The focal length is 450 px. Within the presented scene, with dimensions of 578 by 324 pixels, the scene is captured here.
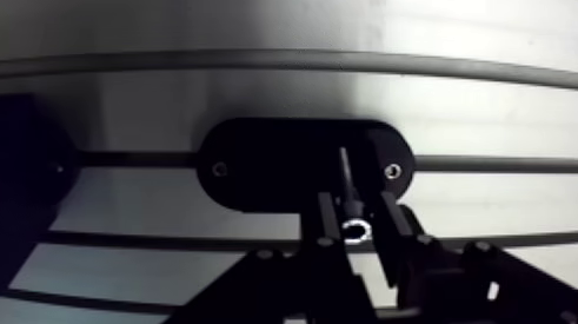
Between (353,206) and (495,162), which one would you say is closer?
(353,206)

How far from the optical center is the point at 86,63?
0.664 ft

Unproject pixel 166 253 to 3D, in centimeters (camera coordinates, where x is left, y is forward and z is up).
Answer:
(6.8, 24.2, -5.1)

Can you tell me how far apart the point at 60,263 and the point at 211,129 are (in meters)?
0.131

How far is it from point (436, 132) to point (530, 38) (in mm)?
70

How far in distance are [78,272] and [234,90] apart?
0.488 ft

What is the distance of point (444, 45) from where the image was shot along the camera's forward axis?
198 mm

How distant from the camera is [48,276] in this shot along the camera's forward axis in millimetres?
248

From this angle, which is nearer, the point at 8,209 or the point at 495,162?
the point at 8,209

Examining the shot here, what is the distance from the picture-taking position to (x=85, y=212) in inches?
9.05

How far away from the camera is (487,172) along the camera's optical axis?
22.7 centimetres

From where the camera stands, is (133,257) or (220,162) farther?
(133,257)

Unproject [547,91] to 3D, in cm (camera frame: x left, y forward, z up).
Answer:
(-13.7, 20.8, 3.7)

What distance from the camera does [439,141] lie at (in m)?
0.218

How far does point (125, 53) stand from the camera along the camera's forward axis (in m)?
0.201

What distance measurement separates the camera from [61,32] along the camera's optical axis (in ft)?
0.623

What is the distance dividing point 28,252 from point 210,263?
99 millimetres
